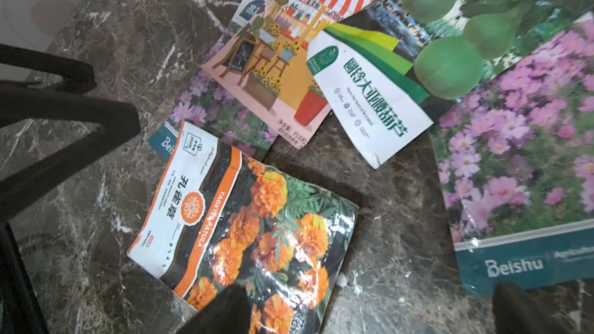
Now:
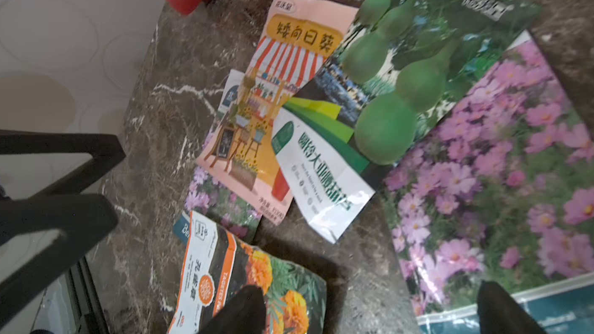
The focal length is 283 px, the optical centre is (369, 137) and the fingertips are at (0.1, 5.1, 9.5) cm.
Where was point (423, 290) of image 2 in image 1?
[464, 220]
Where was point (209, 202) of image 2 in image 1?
[206, 116]
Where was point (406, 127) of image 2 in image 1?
[472, 70]
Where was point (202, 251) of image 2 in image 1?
[191, 167]
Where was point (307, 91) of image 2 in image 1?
[356, 21]
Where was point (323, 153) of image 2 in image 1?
[374, 80]
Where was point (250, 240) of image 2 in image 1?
[260, 161]
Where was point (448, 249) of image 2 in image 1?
[496, 185]
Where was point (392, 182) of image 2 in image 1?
[445, 121]
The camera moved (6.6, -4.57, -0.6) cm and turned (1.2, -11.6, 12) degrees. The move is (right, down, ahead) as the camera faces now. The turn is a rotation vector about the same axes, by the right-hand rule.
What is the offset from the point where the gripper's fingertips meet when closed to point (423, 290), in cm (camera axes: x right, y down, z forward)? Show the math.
Match in image 1: (464, 220)
Lens distortion: small
Corrected for the turn = (464, 220) rotated by (-1.2, 11.6, -12) degrees = (552, 205)
Shift in x = 552 - 423 = 129 px
Pixels from centre = 552 - 369 = 183 px
Depth = (focal length · move right - pixels from centre · move ahead) / shift = (283 · 6.6 - 183 · (-0.6)) / 129 = (1867.8 - (-109.8)) / 129 = 1977.6 / 129 = 15.3 cm
Right of the camera ≈ 2.9 cm
Down from the camera ≈ 7.7 cm
From the fingertips = (right, down, depth) - fingertips = (2.9, 7.7, 15.3) - (0.1, 5.1, 9.5) = (2.8, 2.6, 5.8) cm
Would closing now pinch that exact spot? no
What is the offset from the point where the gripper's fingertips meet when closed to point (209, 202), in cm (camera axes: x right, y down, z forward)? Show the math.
Match in image 1: (206, 116)
Lens distortion: small
Corrected for the turn = (206, 116) rotated by (-1.2, 11.6, -12) degrees = (275, 149)
Shift in x = 275 - 209 = 66 px
Pixels from centre = 275 - 369 = -94 px
Depth = (focal length · move right - pixels from centre · move ahead) / shift = (283 · 6.6 - (-94) · (-0.6)) / 66 = (1867.8 - 56.4) / 66 = 1811.4 / 66 = 27.4 cm
Right of the camera ≈ -15.6 cm
Down from the camera ≈ 5.8 cm
From the fingertips = (right, down, depth) - fingertips = (-15.6, 5.8, 27.4) - (0.1, 5.1, 9.5) = (-15.7, 0.7, 17.9) cm
Would closing now pinch that exact spot? no
